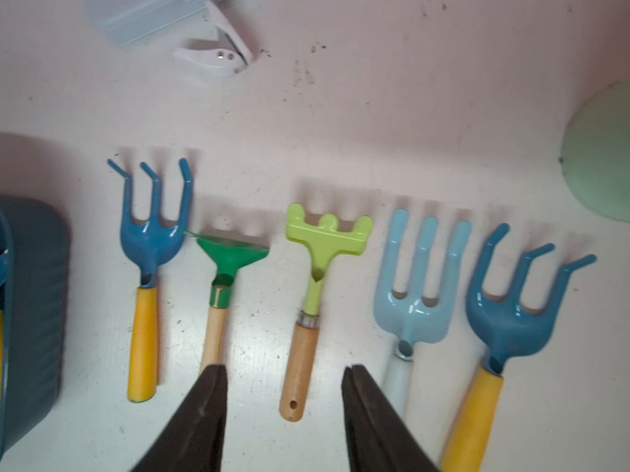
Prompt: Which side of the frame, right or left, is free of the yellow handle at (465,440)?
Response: left

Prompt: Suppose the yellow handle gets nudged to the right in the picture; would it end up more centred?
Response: no

